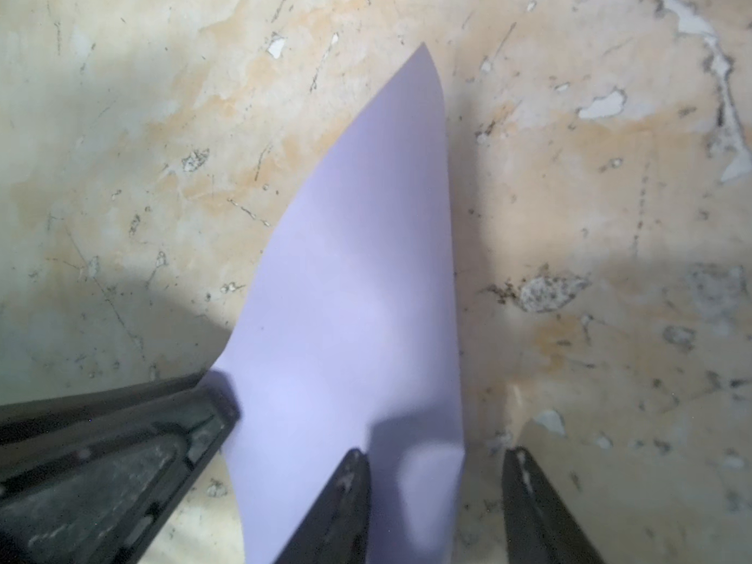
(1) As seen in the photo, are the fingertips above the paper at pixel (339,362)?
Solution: No
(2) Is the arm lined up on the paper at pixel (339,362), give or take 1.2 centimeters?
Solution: No
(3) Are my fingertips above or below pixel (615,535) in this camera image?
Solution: Above
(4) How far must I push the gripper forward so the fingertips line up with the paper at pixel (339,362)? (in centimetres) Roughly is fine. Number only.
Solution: 2
